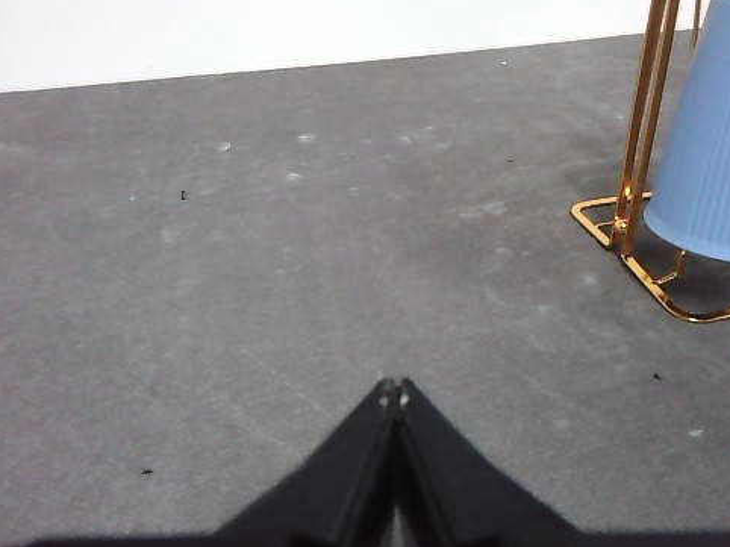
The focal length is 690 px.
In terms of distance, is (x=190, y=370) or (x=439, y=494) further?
(x=190, y=370)

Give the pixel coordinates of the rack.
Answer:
[652, 128]

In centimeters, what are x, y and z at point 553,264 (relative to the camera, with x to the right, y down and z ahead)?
(10.7, -0.5, 38.6)

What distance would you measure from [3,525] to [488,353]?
8.24 inches

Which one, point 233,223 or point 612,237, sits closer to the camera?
point 612,237

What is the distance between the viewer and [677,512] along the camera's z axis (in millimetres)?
247

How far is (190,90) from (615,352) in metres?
0.501

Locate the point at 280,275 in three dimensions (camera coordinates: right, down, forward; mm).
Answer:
(-47, 1, 391)

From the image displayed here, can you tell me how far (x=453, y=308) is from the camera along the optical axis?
0.357m

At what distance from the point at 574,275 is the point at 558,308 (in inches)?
1.33

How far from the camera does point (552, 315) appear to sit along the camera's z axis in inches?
13.67

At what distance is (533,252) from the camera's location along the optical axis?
0.398m

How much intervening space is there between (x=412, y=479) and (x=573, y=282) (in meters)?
0.293

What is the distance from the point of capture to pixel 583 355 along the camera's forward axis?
1.051 ft

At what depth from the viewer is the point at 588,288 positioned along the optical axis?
364 mm

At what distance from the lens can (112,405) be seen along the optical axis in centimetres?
31.1

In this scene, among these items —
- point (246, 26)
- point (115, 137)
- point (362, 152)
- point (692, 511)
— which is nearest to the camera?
point (692, 511)

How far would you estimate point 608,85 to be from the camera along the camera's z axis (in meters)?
0.623
